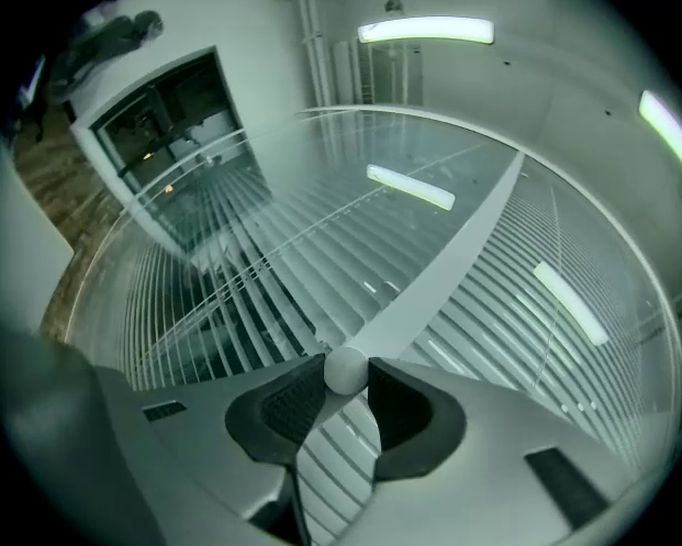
Relative to the camera, the small round white knob @ 345,370 sits at a depth of 104 mm.
From where the picture was taken, the point at 213,230 is about 290 mm away.
Between the point at 315,410 and the point at 207,157, the object deeper in the scene is the point at 207,157.
Looking at the point at 474,219 and the point at 334,121, the camera sits closer to the point at 474,219.
